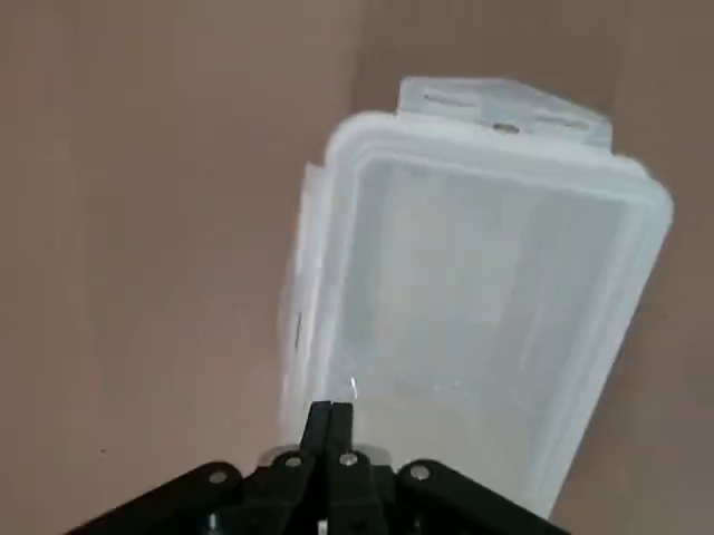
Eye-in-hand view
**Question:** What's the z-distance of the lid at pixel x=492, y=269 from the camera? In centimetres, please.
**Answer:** approximately 30.2cm

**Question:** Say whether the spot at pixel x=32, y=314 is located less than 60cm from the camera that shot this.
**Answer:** yes

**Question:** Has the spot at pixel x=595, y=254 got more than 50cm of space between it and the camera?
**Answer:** no

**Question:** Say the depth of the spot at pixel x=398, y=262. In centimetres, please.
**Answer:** approximately 30.1cm

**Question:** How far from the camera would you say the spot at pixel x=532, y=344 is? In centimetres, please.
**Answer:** approximately 31.2cm

